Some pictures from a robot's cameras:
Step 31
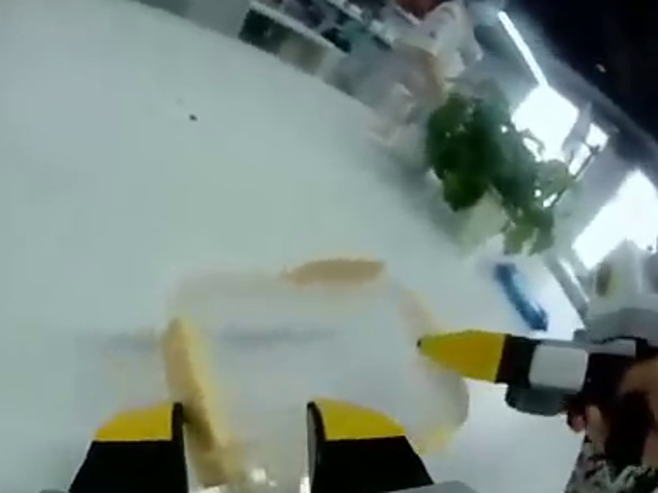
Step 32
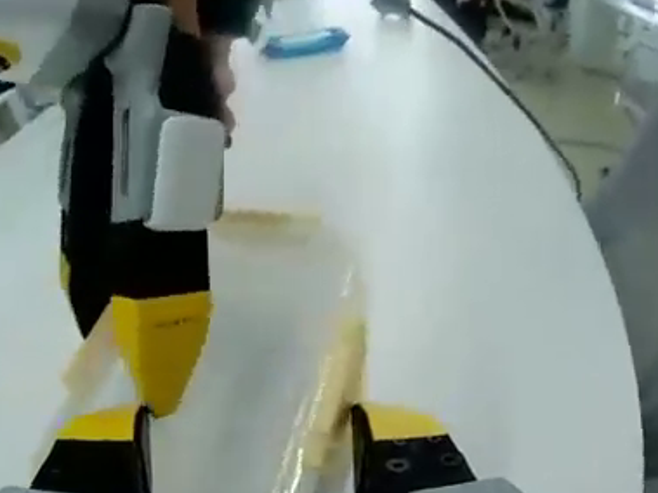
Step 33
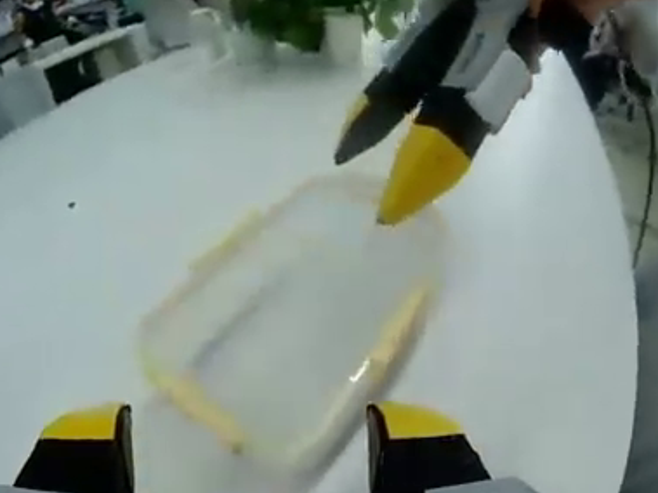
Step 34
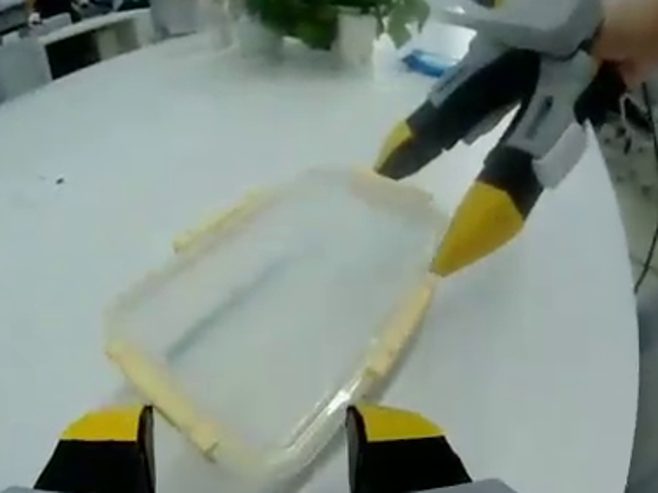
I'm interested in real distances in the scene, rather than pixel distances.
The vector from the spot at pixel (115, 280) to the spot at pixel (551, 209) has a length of 16.4 in.
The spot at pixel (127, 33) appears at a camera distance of 86.6 in.
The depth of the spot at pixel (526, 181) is 5.6 in.
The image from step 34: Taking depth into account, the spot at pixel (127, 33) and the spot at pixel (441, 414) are 121.4 in apart.
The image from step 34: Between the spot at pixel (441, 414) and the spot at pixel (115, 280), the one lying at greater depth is the spot at pixel (115, 280).
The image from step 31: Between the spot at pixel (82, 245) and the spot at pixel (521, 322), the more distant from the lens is the spot at pixel (521, 322).
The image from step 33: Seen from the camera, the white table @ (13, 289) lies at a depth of 10.3 in.
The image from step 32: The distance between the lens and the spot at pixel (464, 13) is 94.0 in.
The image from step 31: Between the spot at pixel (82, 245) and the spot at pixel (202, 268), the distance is 3.3 in.
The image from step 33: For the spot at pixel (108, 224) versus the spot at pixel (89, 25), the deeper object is the spot at pixel (89, 25).
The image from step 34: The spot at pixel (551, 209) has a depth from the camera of 13.7 in.
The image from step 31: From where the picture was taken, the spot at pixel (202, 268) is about 9.5 in away.
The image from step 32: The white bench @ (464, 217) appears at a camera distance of 10.8 in.
